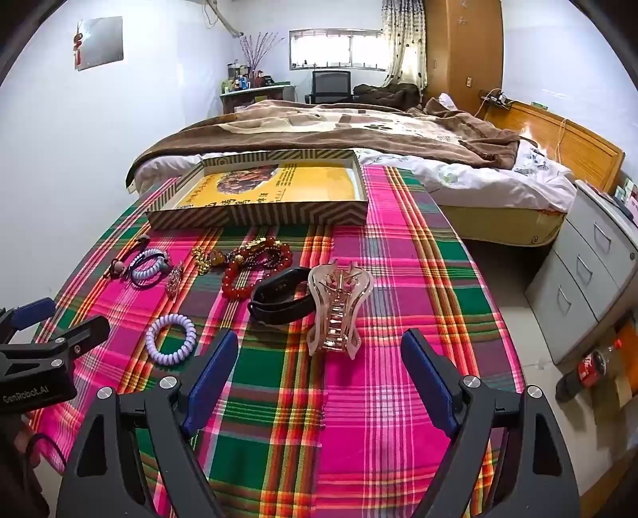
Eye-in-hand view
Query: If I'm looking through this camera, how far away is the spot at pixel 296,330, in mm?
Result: 196
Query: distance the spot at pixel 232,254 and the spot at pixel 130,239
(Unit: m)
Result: 0.213
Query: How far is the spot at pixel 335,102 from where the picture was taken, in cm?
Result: 225.6
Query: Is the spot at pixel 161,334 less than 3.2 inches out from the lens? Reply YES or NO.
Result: NO.
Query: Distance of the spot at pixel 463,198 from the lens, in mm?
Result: 648
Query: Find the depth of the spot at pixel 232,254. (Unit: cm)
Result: 26.2
